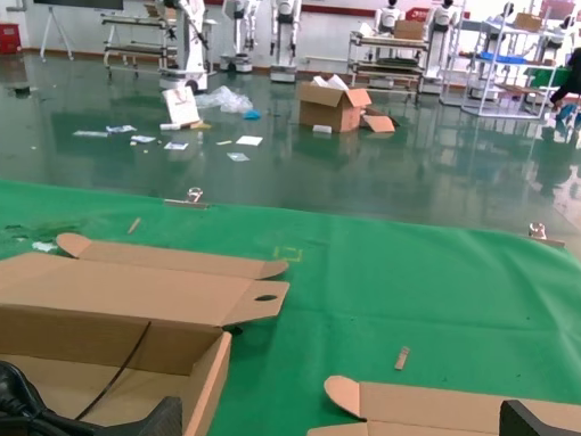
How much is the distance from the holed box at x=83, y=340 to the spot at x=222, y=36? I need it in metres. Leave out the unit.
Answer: 6.36
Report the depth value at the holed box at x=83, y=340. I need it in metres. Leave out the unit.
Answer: 0.40
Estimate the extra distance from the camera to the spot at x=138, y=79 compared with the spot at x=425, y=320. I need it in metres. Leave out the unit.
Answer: 4.90
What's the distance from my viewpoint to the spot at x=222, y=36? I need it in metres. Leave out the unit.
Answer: 6.16
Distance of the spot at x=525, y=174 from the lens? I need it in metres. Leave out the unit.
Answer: 3.52
